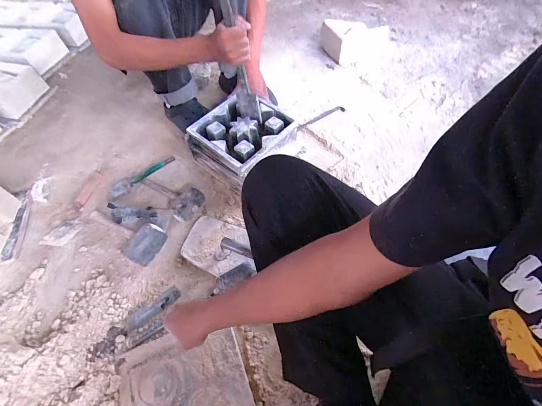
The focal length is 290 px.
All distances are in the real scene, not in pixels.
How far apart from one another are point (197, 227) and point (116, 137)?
1.594 feet

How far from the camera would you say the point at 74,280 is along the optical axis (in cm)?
72.5

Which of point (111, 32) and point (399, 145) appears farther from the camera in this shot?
point (399, 145)

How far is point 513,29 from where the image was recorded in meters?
1.159

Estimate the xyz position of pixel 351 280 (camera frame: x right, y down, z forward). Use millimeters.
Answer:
(85, 82, 302)

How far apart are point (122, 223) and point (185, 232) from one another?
0.187 m

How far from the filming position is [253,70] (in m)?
0.794

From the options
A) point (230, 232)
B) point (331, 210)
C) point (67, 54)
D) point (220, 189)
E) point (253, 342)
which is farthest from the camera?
point (67, 54)

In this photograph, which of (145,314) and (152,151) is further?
(152,151)

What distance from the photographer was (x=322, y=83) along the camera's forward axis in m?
1.037

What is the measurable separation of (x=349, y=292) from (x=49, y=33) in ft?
5.082

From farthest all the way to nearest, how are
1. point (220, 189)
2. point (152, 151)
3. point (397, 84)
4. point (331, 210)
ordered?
point (397, 84)
point (152, 151)
point (220, 189)
point (331, 210)

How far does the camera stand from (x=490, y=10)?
51.15 inches

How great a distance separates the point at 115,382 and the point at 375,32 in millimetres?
1377

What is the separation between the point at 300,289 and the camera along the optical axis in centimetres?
33.5

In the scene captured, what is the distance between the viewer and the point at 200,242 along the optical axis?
73.6 cm

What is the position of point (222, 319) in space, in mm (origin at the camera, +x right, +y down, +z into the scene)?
(-71, 169, 413)

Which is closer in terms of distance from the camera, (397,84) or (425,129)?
(425,129)

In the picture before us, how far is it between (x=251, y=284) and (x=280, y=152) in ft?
1.550

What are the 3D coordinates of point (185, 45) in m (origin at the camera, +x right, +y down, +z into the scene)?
(-0.191, -0.352, 0.639)

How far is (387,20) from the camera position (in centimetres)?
125.7

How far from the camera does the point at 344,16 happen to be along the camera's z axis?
4.334 feet

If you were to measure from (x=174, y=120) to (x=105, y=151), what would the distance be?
26.1 cm
